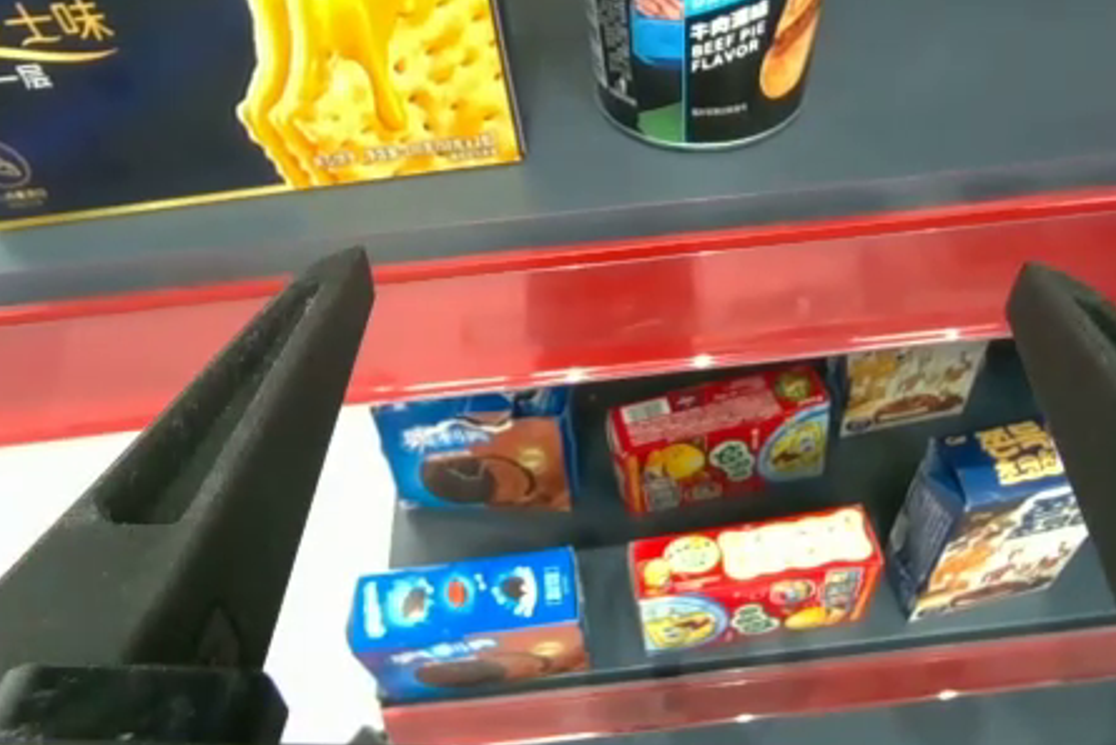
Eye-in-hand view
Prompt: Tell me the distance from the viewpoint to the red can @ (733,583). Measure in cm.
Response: 52.4

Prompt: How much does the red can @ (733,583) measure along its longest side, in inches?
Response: 6.3

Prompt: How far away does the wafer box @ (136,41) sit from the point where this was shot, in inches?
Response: 8.9

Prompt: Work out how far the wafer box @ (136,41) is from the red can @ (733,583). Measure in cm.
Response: 43.7

